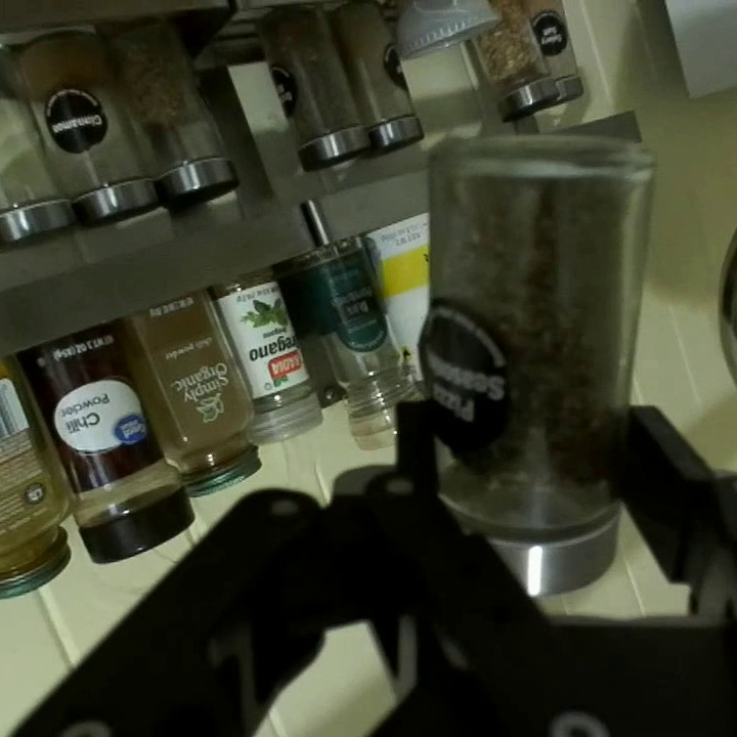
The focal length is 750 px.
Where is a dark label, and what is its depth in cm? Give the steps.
Pixel: (464, 359)
Edges: (451, 304), (481, 447)
Apparent size = √((481 - 451)² + (447 - 304)²) = 146 px
Physical size ≈ 2.8 cm
Depth = focal length · physical size / apparent size = 750 · 2.8 / 146 = 14.4 cm
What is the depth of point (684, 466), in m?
0.137
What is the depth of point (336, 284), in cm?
43.0
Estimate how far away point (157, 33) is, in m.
0.387
